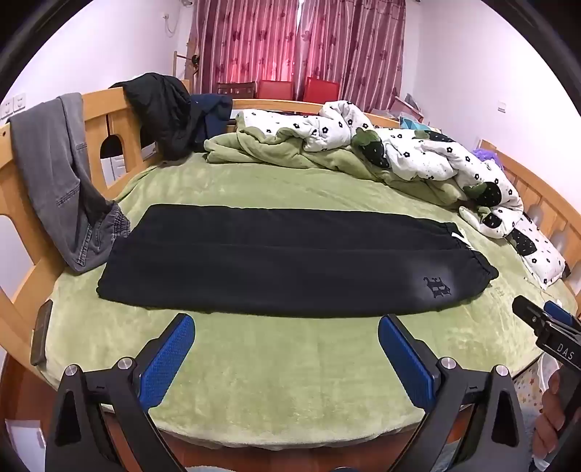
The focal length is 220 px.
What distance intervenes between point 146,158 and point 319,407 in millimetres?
1021

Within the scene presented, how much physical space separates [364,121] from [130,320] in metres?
0.989

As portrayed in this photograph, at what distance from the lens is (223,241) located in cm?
45.6

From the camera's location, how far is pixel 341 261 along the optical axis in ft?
1.367

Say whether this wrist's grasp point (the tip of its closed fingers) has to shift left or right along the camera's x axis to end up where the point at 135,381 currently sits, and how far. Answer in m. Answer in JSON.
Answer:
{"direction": "left", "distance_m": 0.054}

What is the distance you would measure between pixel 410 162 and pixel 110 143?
3.568 ft

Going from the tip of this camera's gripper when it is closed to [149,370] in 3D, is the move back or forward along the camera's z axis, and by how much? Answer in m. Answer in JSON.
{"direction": "back", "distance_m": 0.067}

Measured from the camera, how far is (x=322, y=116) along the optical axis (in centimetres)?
79.2

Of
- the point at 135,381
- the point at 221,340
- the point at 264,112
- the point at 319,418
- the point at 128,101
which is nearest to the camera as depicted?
the point at 135,381

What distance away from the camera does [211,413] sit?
0.703 ft

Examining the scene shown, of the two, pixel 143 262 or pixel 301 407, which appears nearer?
pixel 301 407

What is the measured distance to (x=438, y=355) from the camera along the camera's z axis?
11.49 inches

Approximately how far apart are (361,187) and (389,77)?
2.203 m

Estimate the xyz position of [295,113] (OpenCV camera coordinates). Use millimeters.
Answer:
(43, -716, 999)

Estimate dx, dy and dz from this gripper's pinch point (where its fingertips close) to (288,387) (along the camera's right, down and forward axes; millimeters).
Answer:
(3, 143, 124)

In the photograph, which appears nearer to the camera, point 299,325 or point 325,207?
point 299,325

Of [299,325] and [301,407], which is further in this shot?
[299,325]

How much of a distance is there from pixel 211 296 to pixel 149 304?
11.4cm

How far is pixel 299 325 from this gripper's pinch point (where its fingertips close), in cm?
21.8

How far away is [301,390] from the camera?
0.829ft

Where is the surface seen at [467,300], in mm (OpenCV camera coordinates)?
(424, 113, 389)

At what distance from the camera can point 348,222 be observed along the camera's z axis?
55.7 centimetres

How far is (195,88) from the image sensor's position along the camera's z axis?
1828 mm

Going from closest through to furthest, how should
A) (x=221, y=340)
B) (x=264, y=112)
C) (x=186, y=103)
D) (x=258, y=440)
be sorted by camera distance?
1. (x=258, y=440)
2. (x=221, y=340)
3. (x=186, y=103)
4. (x=264, y=112)

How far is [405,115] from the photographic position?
1644mm

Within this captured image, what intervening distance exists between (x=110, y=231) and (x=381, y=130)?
1090mm

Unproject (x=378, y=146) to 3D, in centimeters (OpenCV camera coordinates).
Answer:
(36.9, -42.6, 77.2)
